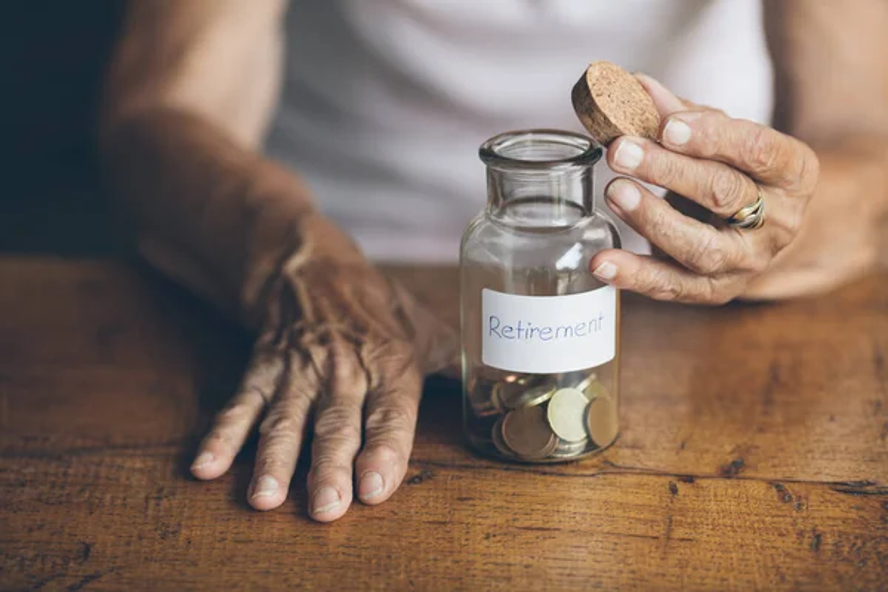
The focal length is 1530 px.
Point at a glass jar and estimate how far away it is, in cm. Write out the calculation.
Position in the image: (537, 305)
Edges: (537, 130), (540, 462)
Size in pixels = √((540 − 537)² + (462 − 130)²) = 332 px
Actual size ≈ 14.4 cm
Depth = focal length × actual size / size in pixels = 1530 × 14.4 / 332 = 66.4 cm
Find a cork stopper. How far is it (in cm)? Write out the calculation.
Position in the image: (614, 104)
Edges: (580, 79), (656, 135)
Size in pixels = √((656 − 580)² + (135 − 79)²) = 94 px
Actual size ≈ 3.8 cm
Depth = focal length × actual size / size in pixels = 1530 × 3.8 / 94 = 61.9 cm
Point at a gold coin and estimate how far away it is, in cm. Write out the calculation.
Position in the image: (569, 415)
Edges: (564, 388), (572, 441)
Size in pixels = √((572 − 564)² + (441 − 388)²) = 54 px
Actual size ≈ 2.3 cm
Depth = focal length × actual size / size in pixels = 1530 × 2.3 / 54 = 65.2 cm
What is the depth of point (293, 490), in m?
0.67
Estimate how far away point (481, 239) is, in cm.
67.1
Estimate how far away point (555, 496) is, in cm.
65.6
